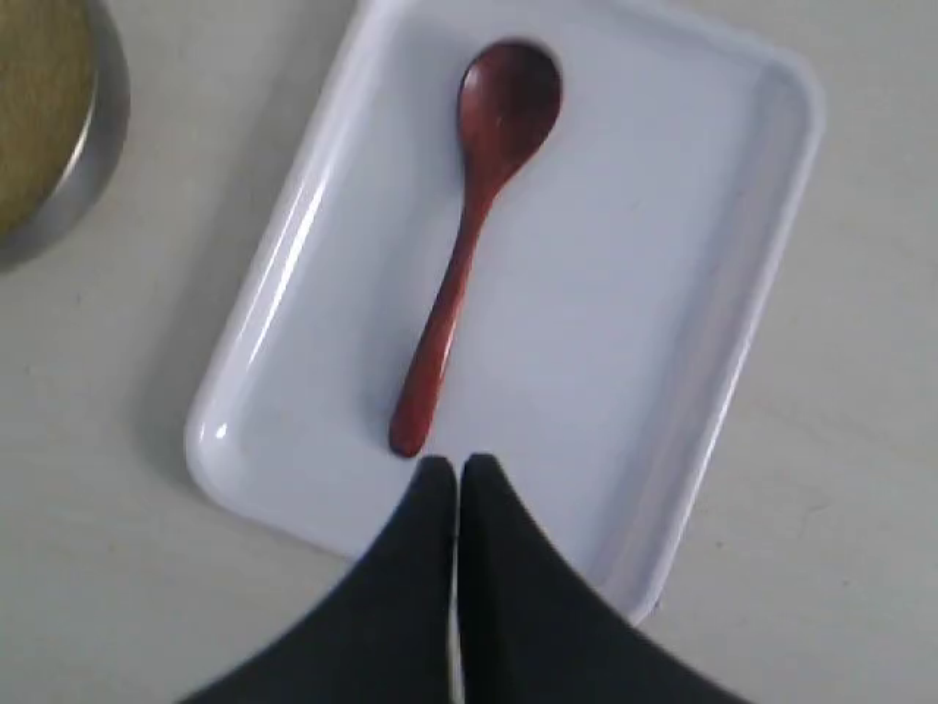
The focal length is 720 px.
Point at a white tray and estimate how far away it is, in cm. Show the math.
Position in the image: (630, 250)
Endpoints: (281, 201), (739, 364)
Apparent size = √((739 − 281)² + (364 − 201)²) = 486 px
Real size ≈ 20.2 cm
Depth = focal length × real size ÷ apparent size = 720 × 20.2 ÷ 486 = 29.9 cm
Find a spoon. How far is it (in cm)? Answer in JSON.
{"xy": [513, 87], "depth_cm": 30.0}
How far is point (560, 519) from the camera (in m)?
0.298
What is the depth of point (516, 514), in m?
0.096
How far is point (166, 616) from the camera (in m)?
0.286
